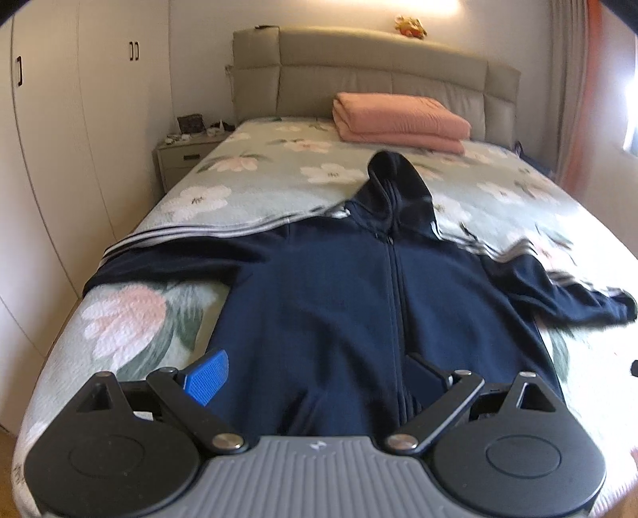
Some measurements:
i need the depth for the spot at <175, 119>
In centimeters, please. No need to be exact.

Looks like 177 centimeters.

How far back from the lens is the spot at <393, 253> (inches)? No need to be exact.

21 inches from the camera.

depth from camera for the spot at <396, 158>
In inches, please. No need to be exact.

Close to 29 inches.

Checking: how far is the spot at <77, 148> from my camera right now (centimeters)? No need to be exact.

Maybe 90 centimeters.

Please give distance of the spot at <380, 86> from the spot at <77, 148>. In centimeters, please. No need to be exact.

Somewhere around 166 centimeters.

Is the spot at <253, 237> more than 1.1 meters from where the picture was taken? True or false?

False.

